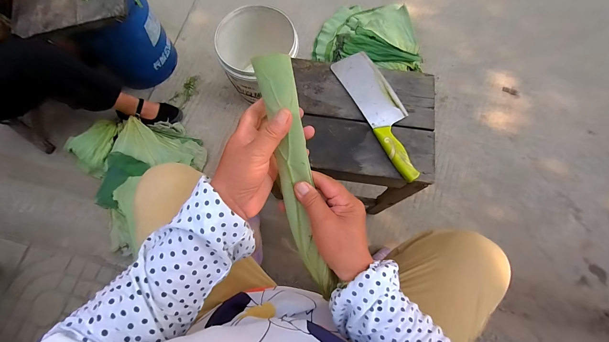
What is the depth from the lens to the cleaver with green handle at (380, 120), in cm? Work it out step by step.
Edge pixels: (342, 58), (419, 176)
Real size across the view: about 27.9 cm
Size in pixels = sqrt((419 - 342)^2 + (176 - 58)^2) = 141 px
Focal length: about 270 px
Distance from the camera = focal length * real size / size in pixels = 270 * 27.9 / 141 = 53.4 cm
